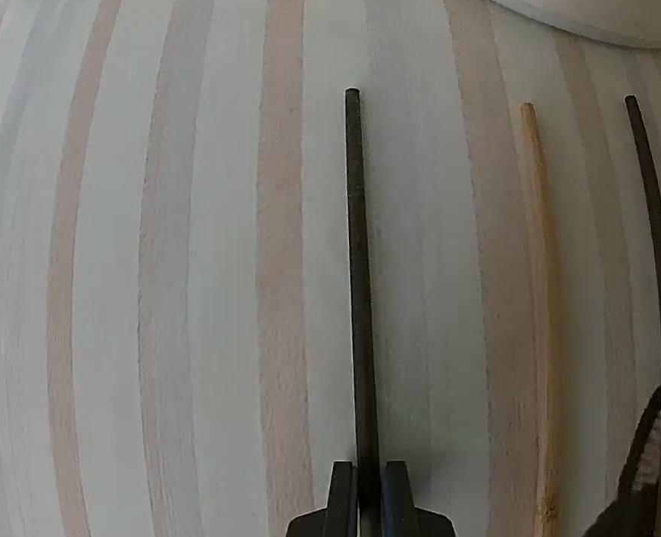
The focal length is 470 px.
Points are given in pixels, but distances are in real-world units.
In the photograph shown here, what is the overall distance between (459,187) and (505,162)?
0.056 ft

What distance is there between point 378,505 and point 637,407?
83 millimetres

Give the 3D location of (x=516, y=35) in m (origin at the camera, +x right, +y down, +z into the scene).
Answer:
(0.062, -0.085, 0.140)

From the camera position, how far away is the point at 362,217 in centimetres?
13.1

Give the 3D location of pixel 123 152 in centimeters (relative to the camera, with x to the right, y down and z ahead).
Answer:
(-7.1, -4.2, 14.6)

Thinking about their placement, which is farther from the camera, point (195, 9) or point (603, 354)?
point (195, 9)

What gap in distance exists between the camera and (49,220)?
0.14 meters

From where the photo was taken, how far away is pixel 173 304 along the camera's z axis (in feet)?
0.44

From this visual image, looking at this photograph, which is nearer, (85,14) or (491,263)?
(491,263)

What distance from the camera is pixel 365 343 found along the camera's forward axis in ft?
0.41

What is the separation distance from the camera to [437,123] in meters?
0.14

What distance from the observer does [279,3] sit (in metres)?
0.15

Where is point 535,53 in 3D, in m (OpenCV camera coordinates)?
(0.068, -0.078, 0.139)

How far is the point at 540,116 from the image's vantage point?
134 mm

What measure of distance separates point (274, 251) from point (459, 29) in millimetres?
98

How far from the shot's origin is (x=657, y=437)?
10.9cm

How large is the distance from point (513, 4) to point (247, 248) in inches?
4.86

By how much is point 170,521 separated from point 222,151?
11.6 cm

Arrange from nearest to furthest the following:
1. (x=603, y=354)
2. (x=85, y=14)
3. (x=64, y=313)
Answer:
(x=603, y=354)
(x=64, y=313)
(x=85, y=14)

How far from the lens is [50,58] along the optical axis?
161mm

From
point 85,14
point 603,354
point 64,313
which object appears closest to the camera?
point 603,354

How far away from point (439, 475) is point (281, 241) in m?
0.08

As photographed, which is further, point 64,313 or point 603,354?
point 64,313
